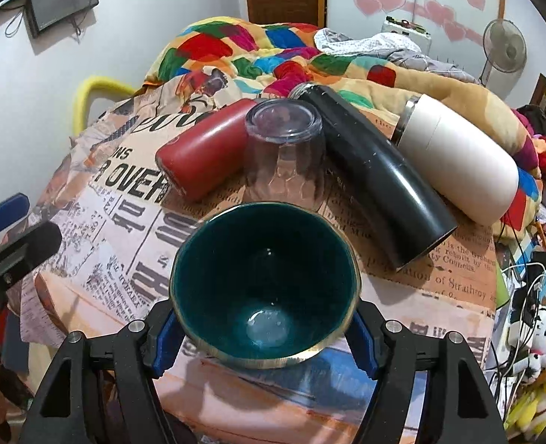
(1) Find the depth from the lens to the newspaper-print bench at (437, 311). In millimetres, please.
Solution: 148mm
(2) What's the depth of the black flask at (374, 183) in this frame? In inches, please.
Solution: 6.0in
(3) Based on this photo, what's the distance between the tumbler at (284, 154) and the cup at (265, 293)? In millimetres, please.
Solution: 87mm
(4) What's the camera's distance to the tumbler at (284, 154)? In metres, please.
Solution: 0.145m
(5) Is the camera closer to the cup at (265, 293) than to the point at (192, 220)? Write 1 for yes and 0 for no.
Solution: 1
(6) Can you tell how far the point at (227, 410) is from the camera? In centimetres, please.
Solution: 12.4cm
